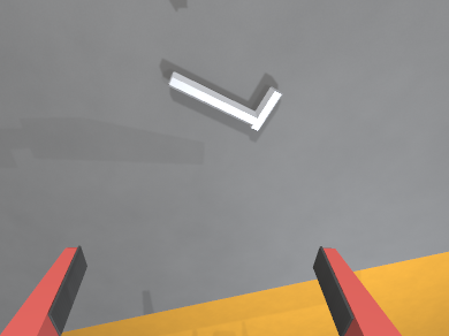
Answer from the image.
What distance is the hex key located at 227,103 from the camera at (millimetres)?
Approximately 184 mm.
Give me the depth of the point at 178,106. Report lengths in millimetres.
Approximately 189 mm.
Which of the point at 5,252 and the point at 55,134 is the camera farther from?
The point at 5,252.
